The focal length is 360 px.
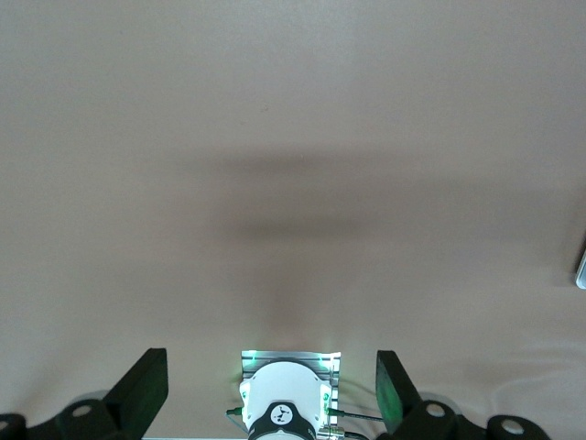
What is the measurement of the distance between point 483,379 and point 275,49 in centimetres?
72.2

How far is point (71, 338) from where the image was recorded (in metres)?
0.69

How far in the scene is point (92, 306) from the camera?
657 millimetres

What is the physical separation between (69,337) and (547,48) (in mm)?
930

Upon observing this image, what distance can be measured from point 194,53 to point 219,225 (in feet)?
0.85

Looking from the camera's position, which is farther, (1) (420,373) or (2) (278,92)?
(1) (420,373)

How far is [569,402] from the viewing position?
0.73m

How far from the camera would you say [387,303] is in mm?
641

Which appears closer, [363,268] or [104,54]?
[104,54]

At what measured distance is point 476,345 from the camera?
67.5 centimetres

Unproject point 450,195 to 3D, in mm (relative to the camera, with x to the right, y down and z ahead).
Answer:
(243, -45, 557)

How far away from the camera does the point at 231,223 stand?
1.914ft

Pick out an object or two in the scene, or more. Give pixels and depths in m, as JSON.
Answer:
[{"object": "table", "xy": [270, 394], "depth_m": 0.645}]

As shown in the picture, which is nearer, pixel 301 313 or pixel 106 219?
pixel 106 219

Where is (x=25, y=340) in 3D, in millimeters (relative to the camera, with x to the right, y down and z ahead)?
(-533, 229, 693)

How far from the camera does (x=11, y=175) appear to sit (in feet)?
1.83

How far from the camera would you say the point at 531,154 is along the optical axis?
0.53m

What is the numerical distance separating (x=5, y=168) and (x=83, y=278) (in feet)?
0.71
